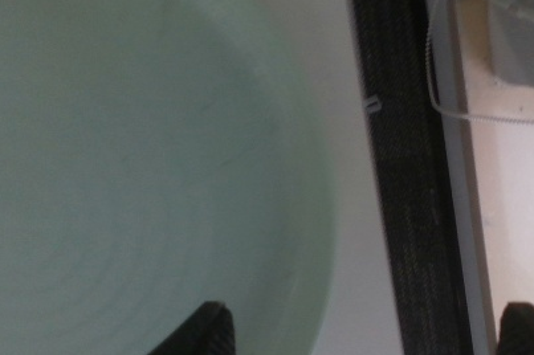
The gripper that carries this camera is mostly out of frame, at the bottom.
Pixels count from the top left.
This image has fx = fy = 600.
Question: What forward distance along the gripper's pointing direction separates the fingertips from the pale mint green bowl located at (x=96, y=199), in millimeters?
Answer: 62 mm

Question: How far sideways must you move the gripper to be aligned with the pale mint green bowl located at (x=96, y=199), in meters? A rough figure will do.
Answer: 0.08 m to the left

